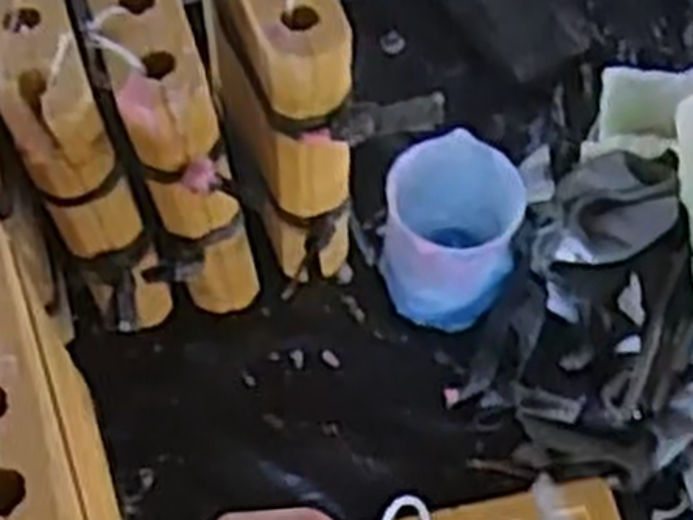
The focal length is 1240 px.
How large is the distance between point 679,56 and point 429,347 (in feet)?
0.87

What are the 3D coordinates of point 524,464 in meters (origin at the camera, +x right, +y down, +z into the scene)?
(0.099, 0.114, 0.682)

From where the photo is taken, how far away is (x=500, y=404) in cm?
69.2

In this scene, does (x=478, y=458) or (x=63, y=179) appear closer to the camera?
(x=63, y=179)

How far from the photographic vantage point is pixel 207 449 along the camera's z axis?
2.286 feet

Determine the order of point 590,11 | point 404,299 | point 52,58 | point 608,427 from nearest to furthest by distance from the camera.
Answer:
point 52,58, point 608,427, point 404,299, point 590,11

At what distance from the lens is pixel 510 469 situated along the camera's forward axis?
2.234ft

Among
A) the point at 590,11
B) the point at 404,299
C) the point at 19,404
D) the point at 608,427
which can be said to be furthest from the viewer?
the point at 590,11

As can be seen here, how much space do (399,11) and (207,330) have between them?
26.6 cm

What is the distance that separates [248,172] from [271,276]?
0.06 metres

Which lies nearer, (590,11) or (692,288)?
(692,288)

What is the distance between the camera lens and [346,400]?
28.03 inches

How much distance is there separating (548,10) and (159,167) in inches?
13.63

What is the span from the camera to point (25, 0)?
604 mm

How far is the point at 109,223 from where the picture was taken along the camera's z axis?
0.65 m

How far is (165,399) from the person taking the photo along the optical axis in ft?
2.32

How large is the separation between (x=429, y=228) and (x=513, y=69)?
5.63 inches

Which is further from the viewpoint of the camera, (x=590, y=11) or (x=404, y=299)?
(x=590, y=11)

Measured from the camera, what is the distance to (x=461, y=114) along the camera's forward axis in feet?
2.67

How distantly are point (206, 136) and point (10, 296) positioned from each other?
13.3 centimetres

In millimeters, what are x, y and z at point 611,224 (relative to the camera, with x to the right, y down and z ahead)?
(152, -20, 710)

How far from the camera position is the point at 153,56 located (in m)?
0.58

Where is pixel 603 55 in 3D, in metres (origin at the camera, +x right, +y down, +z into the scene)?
(0.169, -0.135, 0.818)
